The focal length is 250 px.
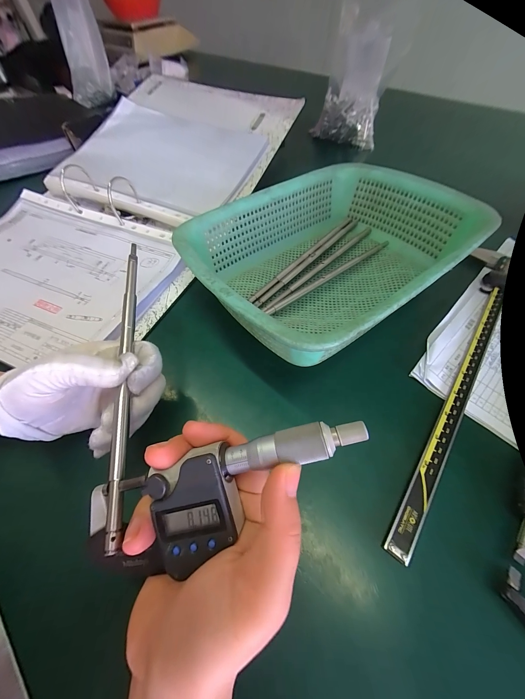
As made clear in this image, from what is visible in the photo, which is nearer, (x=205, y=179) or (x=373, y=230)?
(x=373, y=230)

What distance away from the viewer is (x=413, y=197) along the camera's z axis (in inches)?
12.25

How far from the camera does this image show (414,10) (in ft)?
1.276

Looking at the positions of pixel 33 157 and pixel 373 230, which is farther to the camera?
pixel 33 157

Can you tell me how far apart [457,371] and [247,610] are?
26.1 cm

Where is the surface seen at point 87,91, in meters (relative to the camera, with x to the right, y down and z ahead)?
(-0.464, -0.683, 0.670)

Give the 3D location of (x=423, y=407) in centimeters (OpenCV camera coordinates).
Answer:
(14.8, 5.3, 23.2)

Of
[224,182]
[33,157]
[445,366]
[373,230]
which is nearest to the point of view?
[445,366]

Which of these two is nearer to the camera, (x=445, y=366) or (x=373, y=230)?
(x=445, y=366)

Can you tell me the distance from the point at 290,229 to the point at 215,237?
12.0 centimetres

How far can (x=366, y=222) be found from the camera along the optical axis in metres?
0.370

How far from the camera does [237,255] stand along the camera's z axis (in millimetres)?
329

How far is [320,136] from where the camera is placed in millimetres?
569

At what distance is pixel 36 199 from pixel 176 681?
551mm

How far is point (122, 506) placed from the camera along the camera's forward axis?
14.3 cm

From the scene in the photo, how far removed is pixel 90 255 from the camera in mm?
338

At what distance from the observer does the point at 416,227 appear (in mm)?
322

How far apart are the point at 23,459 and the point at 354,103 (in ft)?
2.459

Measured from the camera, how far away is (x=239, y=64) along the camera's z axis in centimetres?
83.1

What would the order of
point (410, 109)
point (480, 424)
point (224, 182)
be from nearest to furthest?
point (480, 424) < point (224, 182) < point (410, 109)

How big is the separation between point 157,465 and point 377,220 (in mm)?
395

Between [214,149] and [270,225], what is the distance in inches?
8.40

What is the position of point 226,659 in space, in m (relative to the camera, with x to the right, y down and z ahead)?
(-0.013, 0.113, 0.092)
